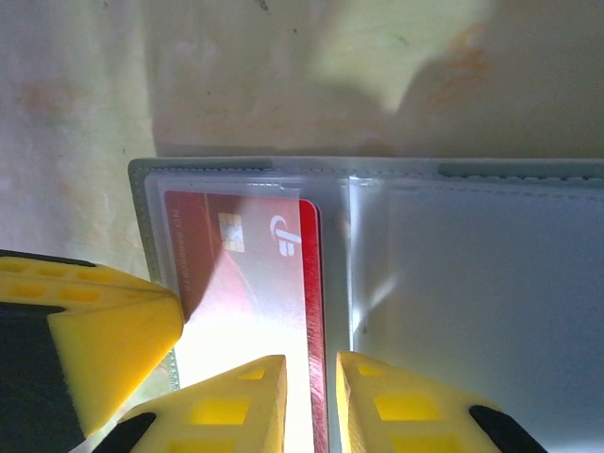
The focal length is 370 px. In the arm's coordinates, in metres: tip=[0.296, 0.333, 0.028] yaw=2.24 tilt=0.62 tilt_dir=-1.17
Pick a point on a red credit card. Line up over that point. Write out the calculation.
Red credit card: pixel (241, 255)
Spot straight below the gripper: (322, 360)
Gap right in the picture ≈ -0.025 m
Gap up in the picture ≈ 0.026 m
Picture right, in the arm's axes = (cos(yaw), sin(yaw)) = (cos(2.24), sin(2.24)) = (-0.620, 0.784)
Picture up, in the arm's axes = (-sin(yaw), cos(yaw)) = (-0.784, -0.620)
Move = gap right × picture right + gap up × picture up = -0.025 × (-0.620, 0.784) + 0.026 × (-0.784, -0.620) = (-0.005, -0.036) m
Target = tip + move = (0.296, 0.333) + (-0.005, -0.036) = (0.291, 0.297) m
Length of the move = √((-0.005)² + (-0.036)²) = 0.036 m
Lined up before moving (within 0.02 m)? 0.036 ≥ 0.02, so no
